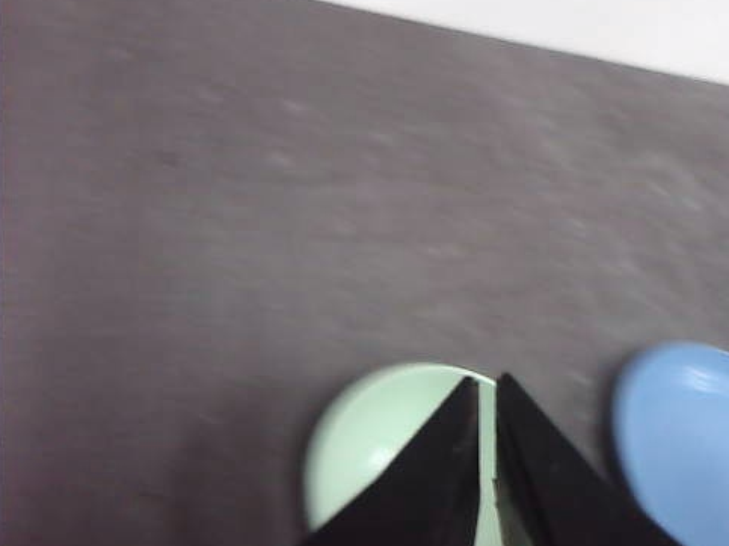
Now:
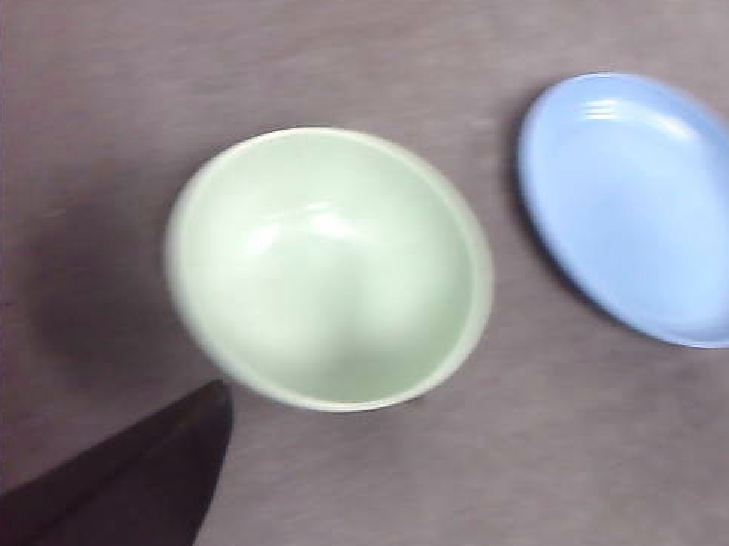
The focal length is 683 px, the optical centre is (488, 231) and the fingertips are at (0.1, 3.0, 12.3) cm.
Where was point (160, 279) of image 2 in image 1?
[289, 490]
